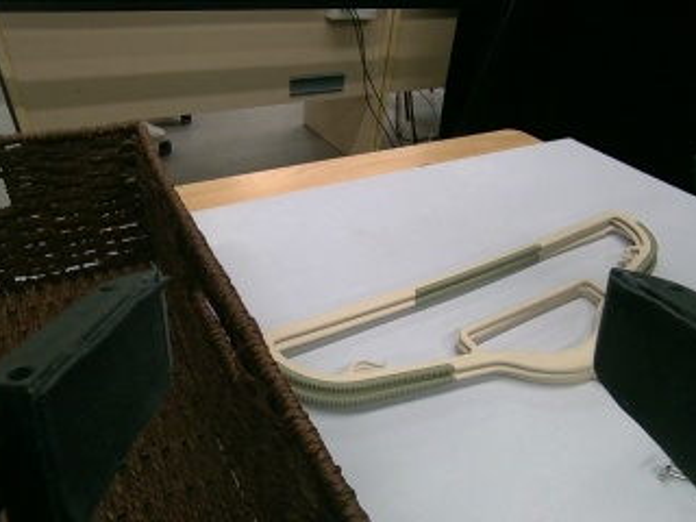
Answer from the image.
If you measured from the camera, would the surface at (x=272, y=344) or the surface at (x=105, y=457) be closer?

The surface at (x=105, y=457).

How much more distant from the viewpoint is the surface at (x=177, y=109) than the surface at (x=675, y=351)? Roughly is fine. Write numbers in words.

One thousand three hundred fifty-five millimetres.

Work out how far the surface at (x=205, y=438) is from the camera's viewpoint. Roughly is fine. Write numbers in words.

Two hundred sixty-eight millimetres.

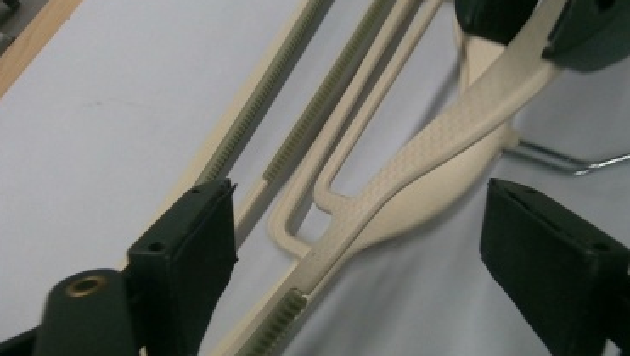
If you measured from the camera, would the surface at (x=438, y=17) or the surface at (x=578, y=338) be closer?

The surface at (x=578, y=338).

How much more distant from the viewpoint is the surface at (x=112, y=233) than the surface at (x=262, y=326)? Roughly is fine. Write numbers in words.

Forty-six millimetres.

Work out how far the surface at (x=84, y=102) is from the camera's viewpoint. Roughly is fine. Write numbers in words.

Two hundred forty-six millimetres.

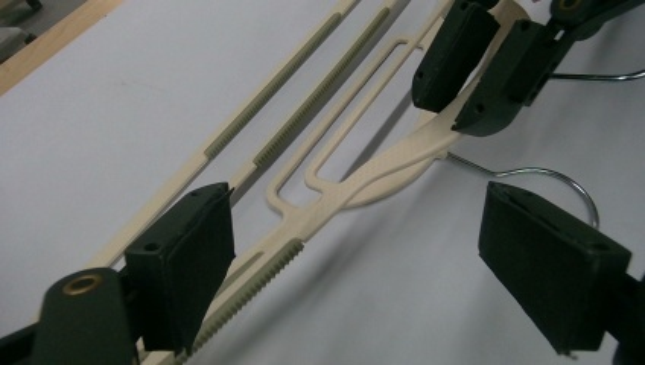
If you measured from the camera, would the surface at (x=207, y=64) or the surface at (x=519, y=312) be closer?

The surface at (x=519, y=312).

How much more distant from the viewpoint is the surface at (x=163, y=145) than the surface at (x=482, y=113)? Roughly is fine. Write numbers in words.

One hundred nine millimetres.

Work out how far the surface at (x=330, y=314) is from the camera's viewpoint. Roughly is fine. Write numbers in words.

One hundred fifty-four millimetres.

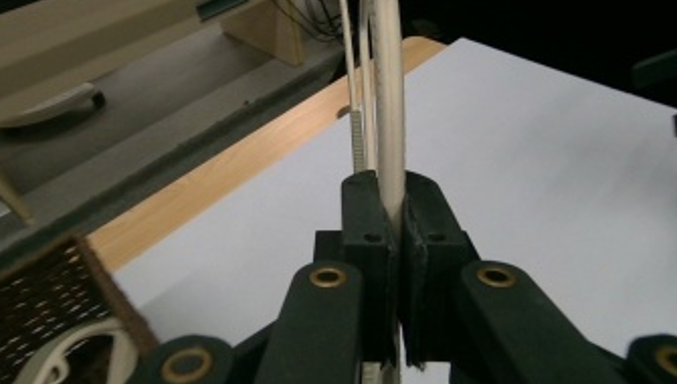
If you measured from the camera, would the surface at (x=399, y=306) or the surface at (x=637, y=122) be closer?

The surface at (x=399, y=306).

Work out how far the surface at (x=484, y=251) is from the camera's viewpoint. Roughly is fine. Write numbers in words.

Four hundred thirty-five millimetres.

